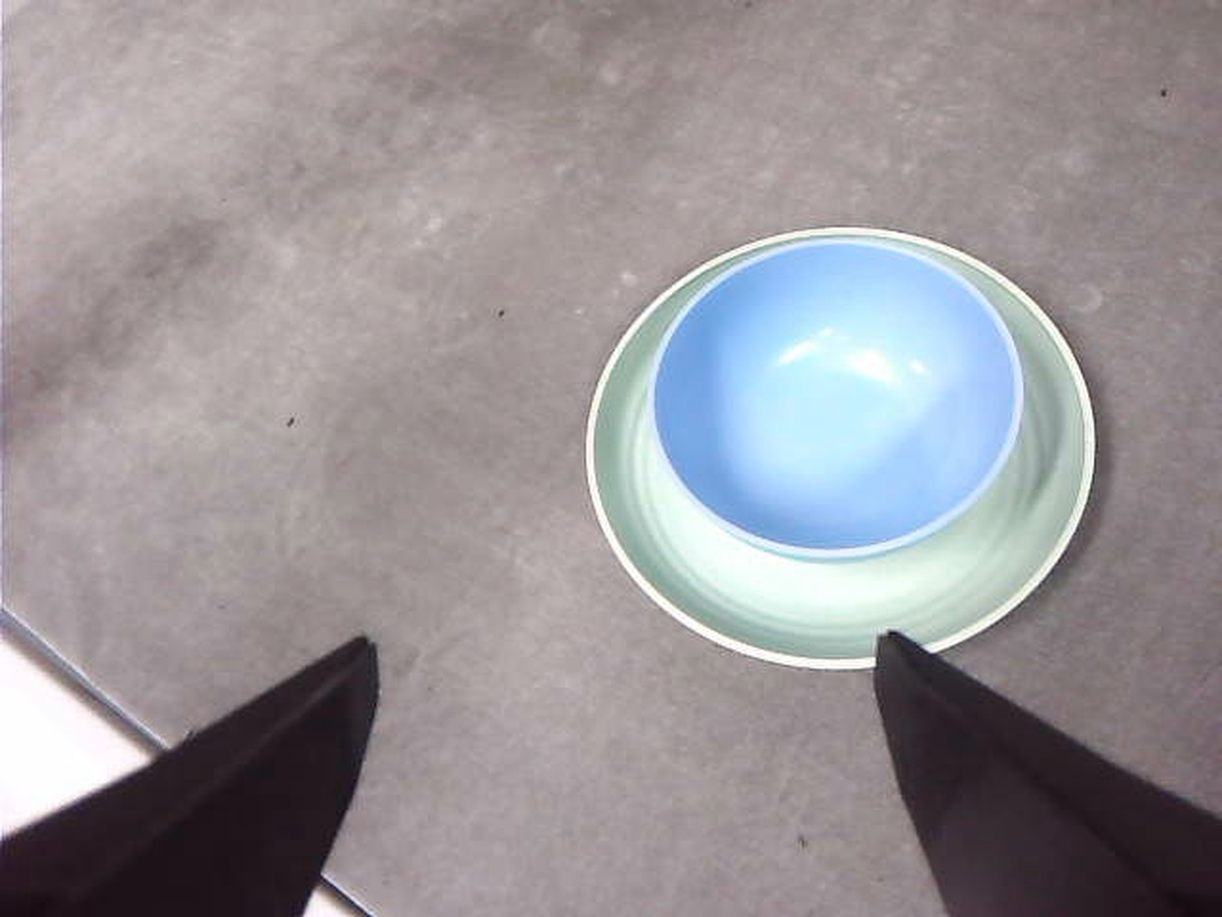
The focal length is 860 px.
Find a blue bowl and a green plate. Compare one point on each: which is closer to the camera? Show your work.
Blue bowl: pixel (837, 390), depth: about 38.7 cm
Green plate: pixel (770, 606), depth: about 34.9 cm
Compare the depths: 34.9 < 38.7
Closer: green plate
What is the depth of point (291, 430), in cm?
44.5
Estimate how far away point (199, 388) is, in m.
0.472
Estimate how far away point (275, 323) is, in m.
0.480
